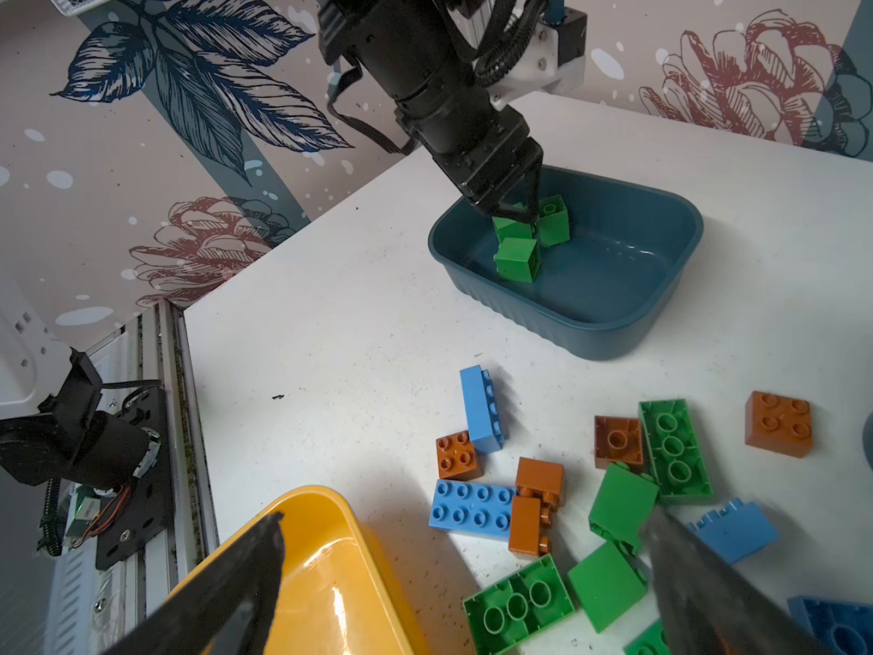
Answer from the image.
From the camera's view, compared with the blue lego at <736, 530>, is the blue brick at <471, 508> right or left?
left

To put the blue lego at <736, 530> where the green brick at <525, 603> is, should it go right or left in the photo?
left

